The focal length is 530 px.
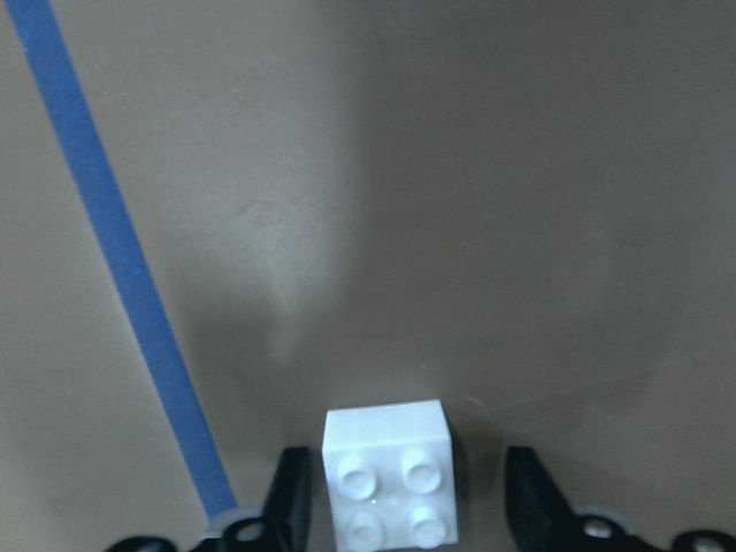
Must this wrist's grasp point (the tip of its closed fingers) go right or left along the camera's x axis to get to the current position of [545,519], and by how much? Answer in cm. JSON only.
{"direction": "right", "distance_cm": 2.6}

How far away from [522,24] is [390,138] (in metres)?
0.04

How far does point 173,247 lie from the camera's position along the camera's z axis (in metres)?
0.14

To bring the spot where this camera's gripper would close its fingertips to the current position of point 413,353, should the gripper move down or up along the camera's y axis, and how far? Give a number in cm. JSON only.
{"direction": "up", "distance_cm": 3.6}

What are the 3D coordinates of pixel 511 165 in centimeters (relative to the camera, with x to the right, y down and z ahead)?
(3.5, -2.8, 13.6)

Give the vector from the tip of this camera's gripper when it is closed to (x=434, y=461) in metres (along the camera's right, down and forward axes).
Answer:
(0.004, -0.010, -0.022)

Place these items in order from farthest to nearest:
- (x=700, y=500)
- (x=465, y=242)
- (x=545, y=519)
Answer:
1. (x=700, y=500)
2. (x=465, y=242)
3. (x=545, y=519)

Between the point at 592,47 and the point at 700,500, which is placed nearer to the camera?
the point at 592,47

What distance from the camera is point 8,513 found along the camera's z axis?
0.16 metres

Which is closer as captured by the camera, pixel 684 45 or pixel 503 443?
pixel 684 45

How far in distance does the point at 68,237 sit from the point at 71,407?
0.167 ft

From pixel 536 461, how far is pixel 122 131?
13.8cm

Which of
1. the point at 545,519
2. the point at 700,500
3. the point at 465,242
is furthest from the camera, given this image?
the point at 700,500

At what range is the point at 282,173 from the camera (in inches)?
5.38

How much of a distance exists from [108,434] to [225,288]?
2.32 inches

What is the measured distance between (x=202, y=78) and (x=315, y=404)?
93mm

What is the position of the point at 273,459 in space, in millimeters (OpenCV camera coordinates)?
(-30, 55, 160)

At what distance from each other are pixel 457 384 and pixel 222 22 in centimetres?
11.3

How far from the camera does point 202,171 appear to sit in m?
0.14

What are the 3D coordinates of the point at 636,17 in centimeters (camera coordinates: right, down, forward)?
(6.3, -6.2, 12.7)

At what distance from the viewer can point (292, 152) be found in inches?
5.33

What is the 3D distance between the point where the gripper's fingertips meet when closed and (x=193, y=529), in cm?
7.1

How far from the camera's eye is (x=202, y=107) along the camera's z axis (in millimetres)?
132

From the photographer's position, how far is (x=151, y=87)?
13.1 cm

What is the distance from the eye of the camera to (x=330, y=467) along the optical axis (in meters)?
0.14

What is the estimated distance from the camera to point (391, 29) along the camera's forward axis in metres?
0.13
